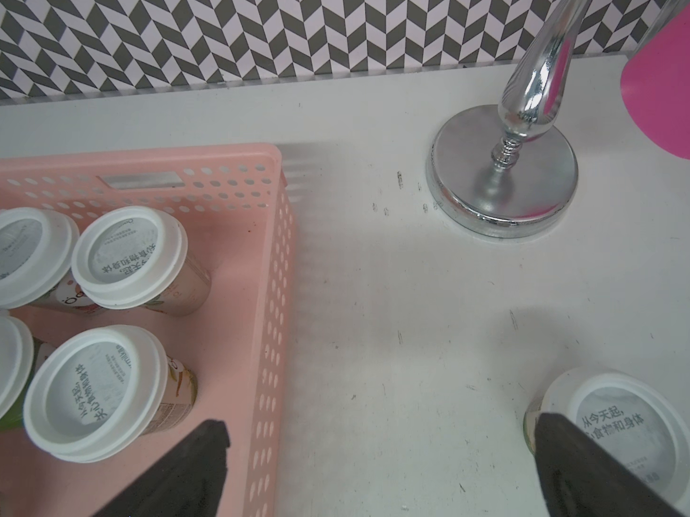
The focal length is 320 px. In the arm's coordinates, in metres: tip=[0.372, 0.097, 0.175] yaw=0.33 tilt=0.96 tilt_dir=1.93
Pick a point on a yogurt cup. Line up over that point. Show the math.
Yogurt cup: at (620, 435)
Spot straight below the gripper: (369, 430)
Offset right in the image: about 0.139 m
Offset up in the image: about -0.001 m
Image right, in the arm's axes = (cos(yaw), sin(yaw)) = (cos(0.33), sin(0.33)) = (0.946, 0.324)
Image up, in the arm's axes = (-sin(yaw), cos(yaw)) = (-0.324, 0.946)
Move = offset right * image right + offset up * image up = 0.139 * (0.946, 0.324) + (-0.001) * (-0.324, 0.946) = (0.132, 0.044) m
Target = tip + move = (0.372, 0.097) + (0.132, 0.044) = (0.504, 0.141) m
Length of the move = sqrt(0.132^2 + 0.044^2) = 0.139 m
Lined up to begin with (within 0.02 m)? 0.139 >= 0.02, so no
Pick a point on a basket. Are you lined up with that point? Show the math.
Basket: at (272, 254)
Spot straight below the gripper: (369, 430)
Offset right in the image: about -0.066 m
Offset up in the image: about 0.101 m
Image right, in the arm's axes = (cos(yaw), sin(yaw)) = (cos(0.33), sin(0.33)) = (0.946, 0.324)
Image up, in the arm's axes = (-sin(yaw), cos(yaw)) = (-0.324, 0.946)
Move = offset right * image right + offset up * image up = -0.066 * (0.946, 0.324) + 0.101 * (-0.324, 0.946) = (-0.095, 0.074) m
Target = tip + move = (0.372, 0.097) + (-0.095, 0.074) = (0.277, 0.171) m
Length of the move = sqrt((-0.095)^2 + 0.074^2) = 0.120 m
Lined up (within 0.02 m)? 0.120 >= 0.02, so no
